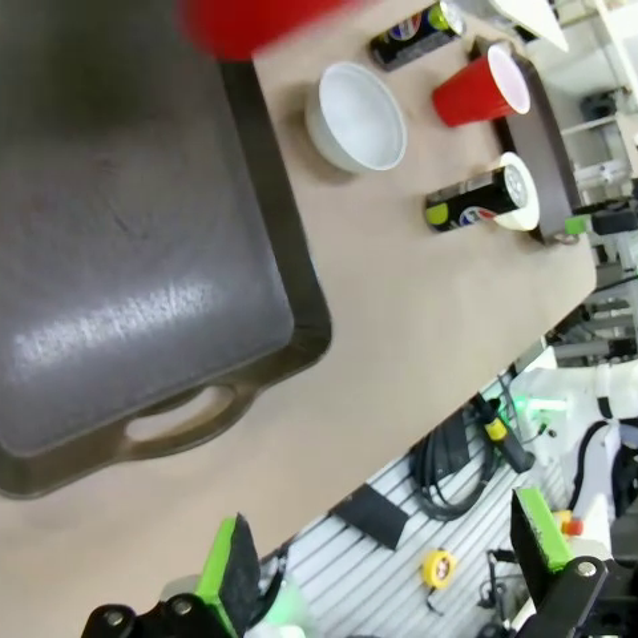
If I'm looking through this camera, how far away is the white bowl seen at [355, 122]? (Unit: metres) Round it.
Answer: Somewhere near 0.47 metres.
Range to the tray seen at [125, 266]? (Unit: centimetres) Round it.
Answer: Roughly 30 centimetres.
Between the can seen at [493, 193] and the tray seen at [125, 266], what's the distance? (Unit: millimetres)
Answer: I get 365 millimetres.
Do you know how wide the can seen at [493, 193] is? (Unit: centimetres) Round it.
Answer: About 5 centimetres, judging by the image.
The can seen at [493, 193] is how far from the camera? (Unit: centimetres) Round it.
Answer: 48 centimetres, roughly.
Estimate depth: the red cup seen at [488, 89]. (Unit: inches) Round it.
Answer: Around 21 inches.
